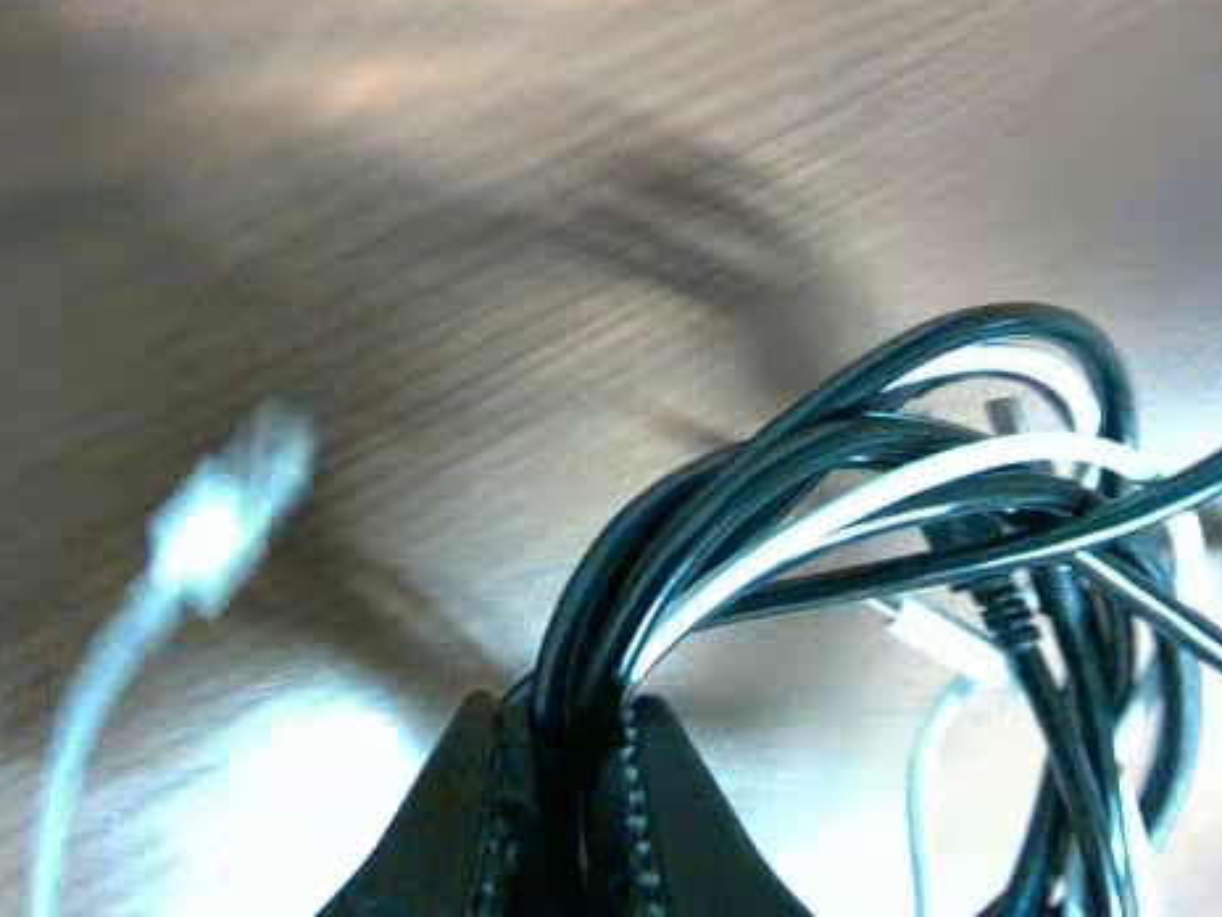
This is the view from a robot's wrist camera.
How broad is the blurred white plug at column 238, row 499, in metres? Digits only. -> 0.015
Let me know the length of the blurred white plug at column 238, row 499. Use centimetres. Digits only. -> 3.5
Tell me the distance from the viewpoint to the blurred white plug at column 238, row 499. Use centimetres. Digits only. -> 13.7
